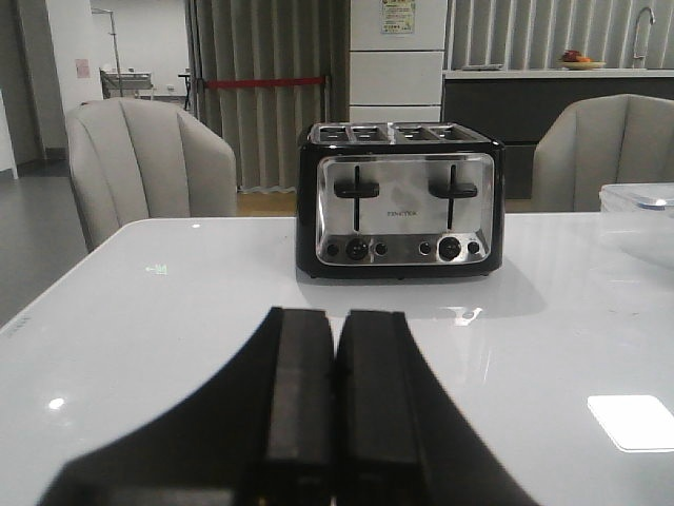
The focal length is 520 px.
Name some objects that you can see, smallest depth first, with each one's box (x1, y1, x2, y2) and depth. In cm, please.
black silver toaster: [296, 123, 504, 278], 62.3 cm
clear plastic container: [599, 183, 674, 269], 72.6 cm
beige chair: [66, 98, 236, 249], 148.9 cm
beige chair: [532, 95, 674, 212], 164.6 cm

